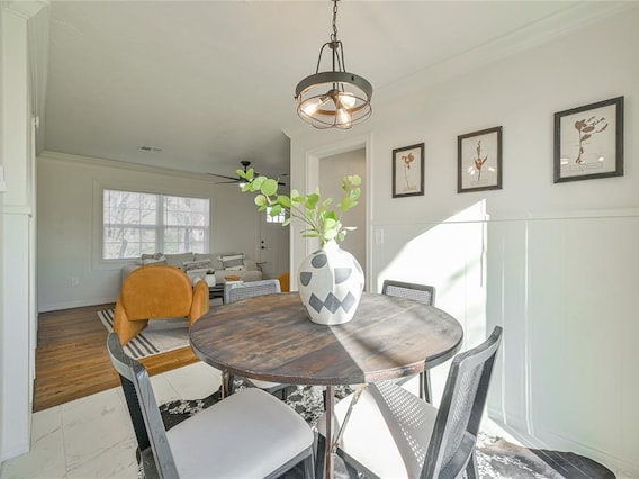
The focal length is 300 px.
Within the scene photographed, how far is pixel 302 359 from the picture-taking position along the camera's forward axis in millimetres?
874

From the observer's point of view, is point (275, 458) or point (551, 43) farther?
point (551, 43)

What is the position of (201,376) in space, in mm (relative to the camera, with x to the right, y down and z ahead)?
(-951, 1114, 2497)

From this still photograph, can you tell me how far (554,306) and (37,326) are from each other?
5.31 meters

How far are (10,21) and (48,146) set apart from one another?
369cm

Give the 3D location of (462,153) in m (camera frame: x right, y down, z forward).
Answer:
(0.98, -0.58, 1.98)

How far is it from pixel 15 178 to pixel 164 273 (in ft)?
5.50

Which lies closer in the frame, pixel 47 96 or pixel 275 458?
pixel 275 458

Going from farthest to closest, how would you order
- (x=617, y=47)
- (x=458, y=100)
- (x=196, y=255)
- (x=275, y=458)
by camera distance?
(x=196, y=255), (x=458, y=100), (x=617, y=47), (x=275, y=458)

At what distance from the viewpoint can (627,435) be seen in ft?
4.53

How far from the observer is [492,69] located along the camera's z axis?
187 centimetres

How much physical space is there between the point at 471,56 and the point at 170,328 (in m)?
4.07

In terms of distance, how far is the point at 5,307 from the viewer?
5.30ft

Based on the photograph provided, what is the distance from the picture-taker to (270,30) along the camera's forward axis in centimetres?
179

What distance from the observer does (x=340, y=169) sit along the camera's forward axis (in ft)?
12.8

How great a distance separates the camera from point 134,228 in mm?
5649

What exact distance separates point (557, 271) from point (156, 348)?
3.47 meters

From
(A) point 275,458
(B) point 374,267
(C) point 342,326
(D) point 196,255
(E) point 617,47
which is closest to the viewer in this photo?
(A) point 275,458

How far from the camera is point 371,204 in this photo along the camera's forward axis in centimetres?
261

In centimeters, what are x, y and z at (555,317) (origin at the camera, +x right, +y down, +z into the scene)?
(132, 44, 160)

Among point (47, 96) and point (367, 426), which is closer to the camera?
point (367, 426)

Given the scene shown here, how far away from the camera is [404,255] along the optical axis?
2.33m

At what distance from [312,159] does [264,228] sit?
443cm
